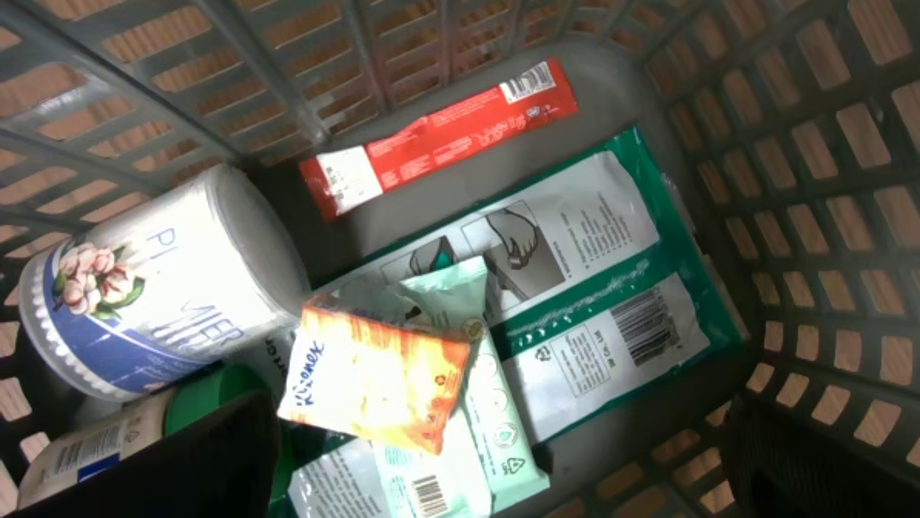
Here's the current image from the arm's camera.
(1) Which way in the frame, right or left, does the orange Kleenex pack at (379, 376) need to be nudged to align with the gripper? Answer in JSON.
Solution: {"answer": "right"}
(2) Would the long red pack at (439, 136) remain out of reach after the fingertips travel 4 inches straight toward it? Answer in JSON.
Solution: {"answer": true}
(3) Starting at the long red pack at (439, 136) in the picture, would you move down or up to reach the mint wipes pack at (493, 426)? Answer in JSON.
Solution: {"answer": "down"}
